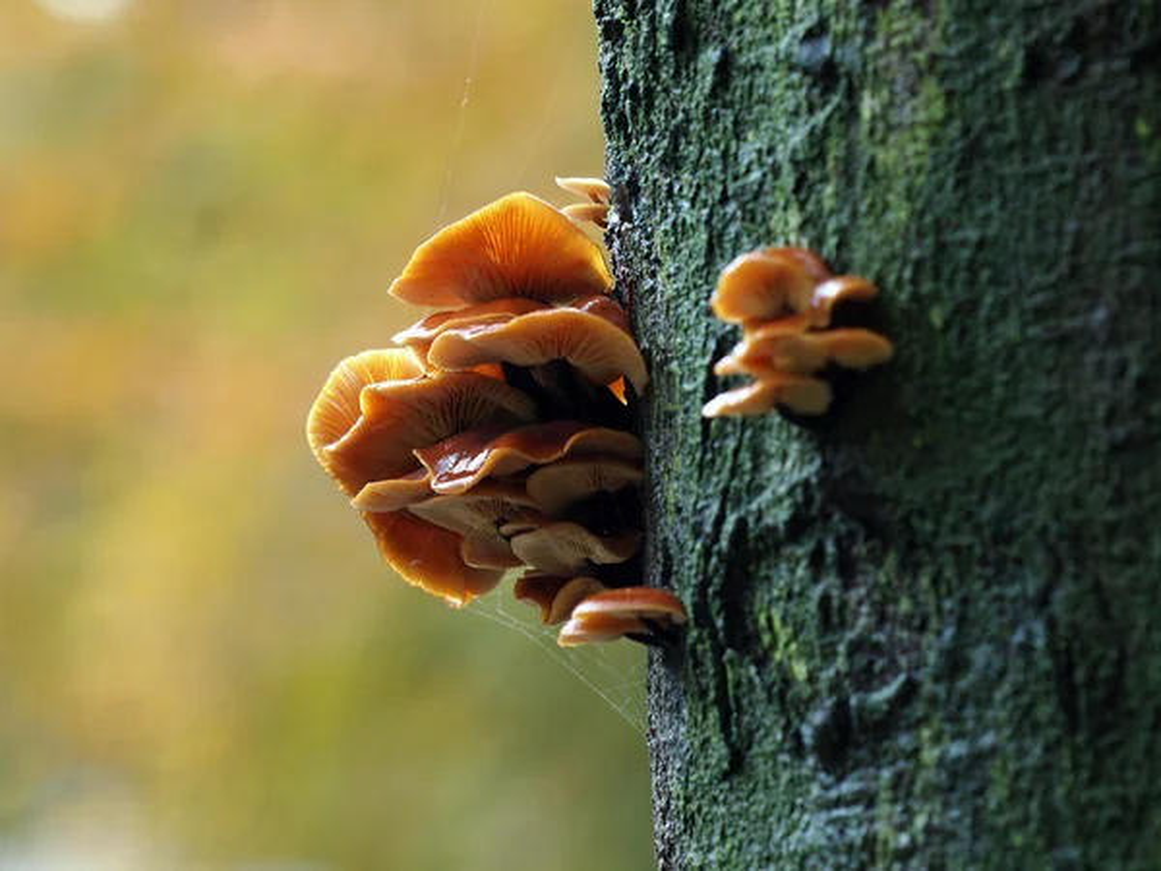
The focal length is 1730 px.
How wide is the small mushroom on bark @ column 790, row 333, so I know how far to open the claw?
=> 3.4 cm, roughly.
For a two-finger grasp, how wide is the mushroom cluster @ column 502, row 420?
=> About 8.1 cm across.
How far does the small mushroom on bark @ column 790, row 333 lie from the point of view of this shot?
=> Estimated at 31.9 cm.
Along whichever side is longest, how long is the mushroom @ column 519, row 451?
=> It's 4.9 cm long.
